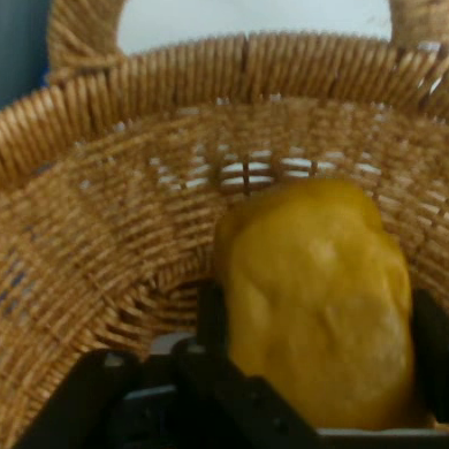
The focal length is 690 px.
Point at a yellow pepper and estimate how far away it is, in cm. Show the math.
Location: (313, 274)
Edges: (228, 317), (410, 297)
Span in the image = √((410 - 228)² + (317 - 297)²) = 183 px
True span ≈ 4.2 cm
Distance = focal length · true span / span in the image = 690 · 4.2 / 183 = 15.8 cm
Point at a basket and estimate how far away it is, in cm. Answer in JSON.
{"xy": [50, 242], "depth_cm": 21.6}
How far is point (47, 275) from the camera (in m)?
0.222
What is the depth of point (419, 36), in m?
0.176
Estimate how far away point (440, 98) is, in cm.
18.7
